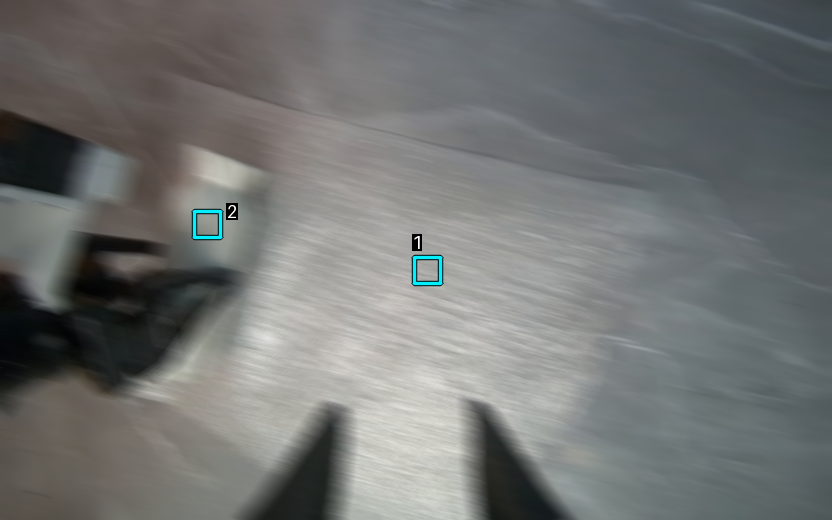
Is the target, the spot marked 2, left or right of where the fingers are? Left
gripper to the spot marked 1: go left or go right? Right
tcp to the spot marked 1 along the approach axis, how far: About 13.9 cm
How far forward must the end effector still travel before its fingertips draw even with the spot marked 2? About 16.4 cm
